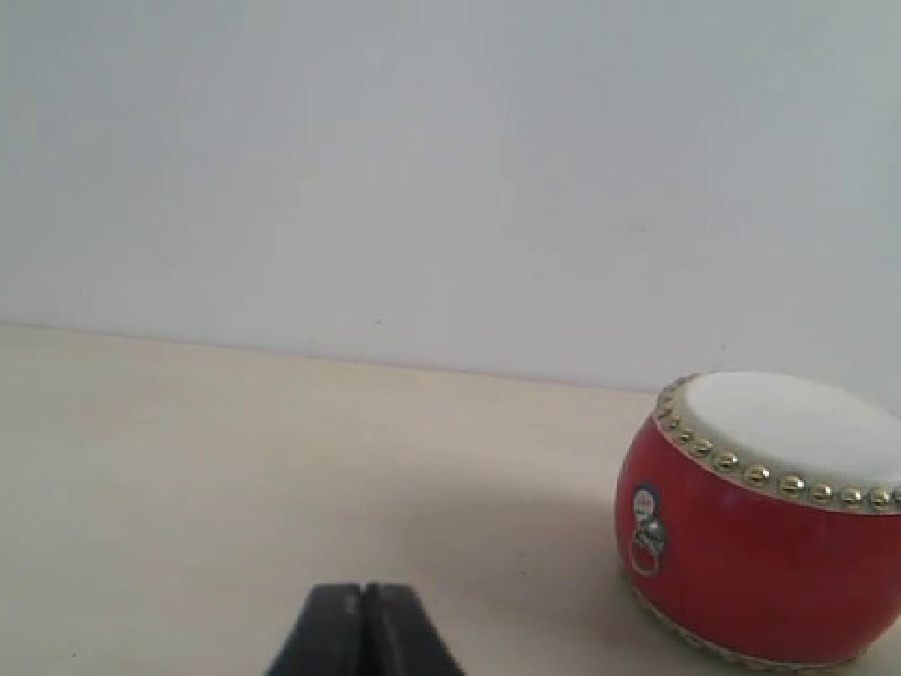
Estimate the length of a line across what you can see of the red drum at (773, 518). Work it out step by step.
Real size ≈ 14.7 cm
Edge pixels: (727, 659), (819, 382)
Size in the image = √((819 - 727)² + (659 - 382)²) = 292 px
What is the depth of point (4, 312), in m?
0.72
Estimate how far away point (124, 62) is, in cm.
62.6
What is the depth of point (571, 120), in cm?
62.4
